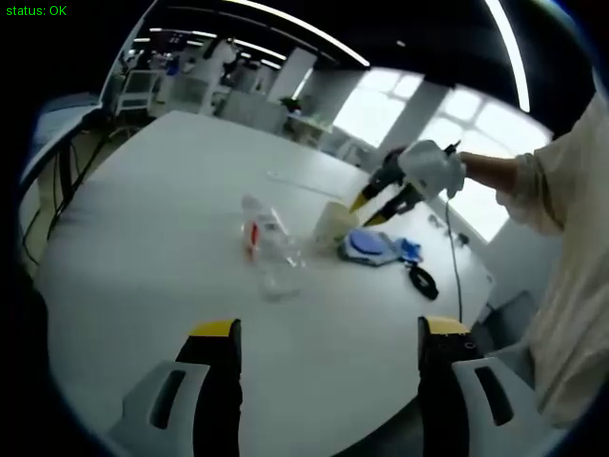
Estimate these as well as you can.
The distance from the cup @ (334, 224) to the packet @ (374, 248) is 18.0 centimeters.
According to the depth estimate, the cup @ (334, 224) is 34.3 centimeters from the camera.
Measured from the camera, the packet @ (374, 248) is 48.1 centimeters away.
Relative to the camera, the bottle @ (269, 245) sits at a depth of 26.2 centimeters.
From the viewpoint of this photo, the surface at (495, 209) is 171.0 centimeters away.
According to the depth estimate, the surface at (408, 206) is 31.4 centimeters from the camera.
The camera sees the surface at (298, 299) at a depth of 26.7 centimeters.
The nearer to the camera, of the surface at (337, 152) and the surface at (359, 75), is the surface at (337, 152).
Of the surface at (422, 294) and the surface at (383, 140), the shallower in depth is the surface at (422, 294).
